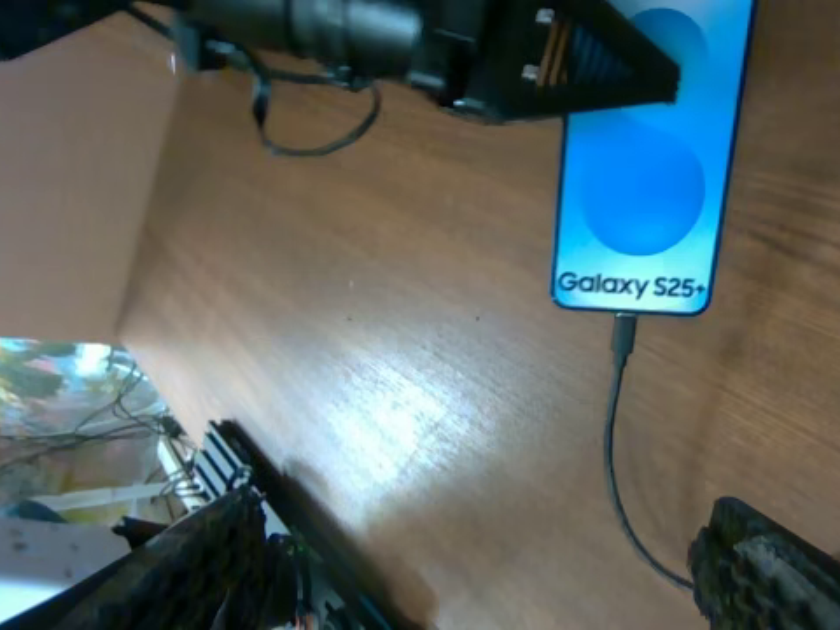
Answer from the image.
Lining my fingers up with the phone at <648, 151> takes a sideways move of 7cm to the right.
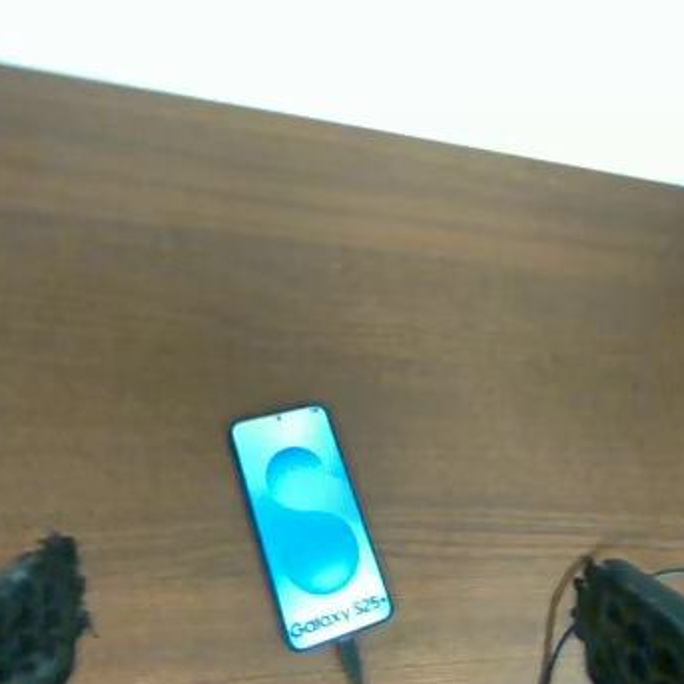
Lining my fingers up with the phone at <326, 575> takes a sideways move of 1cm to the left.
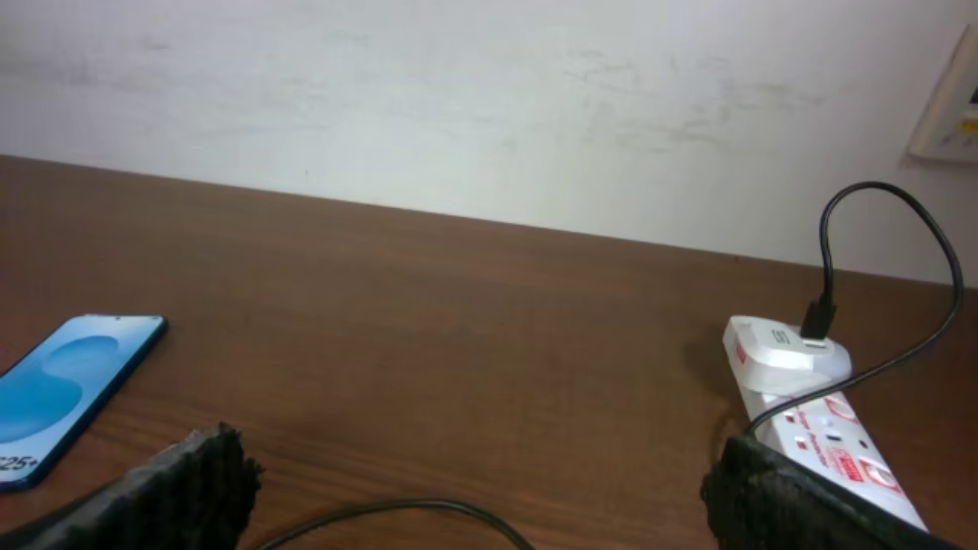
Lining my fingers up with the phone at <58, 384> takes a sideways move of 28cm to the left.
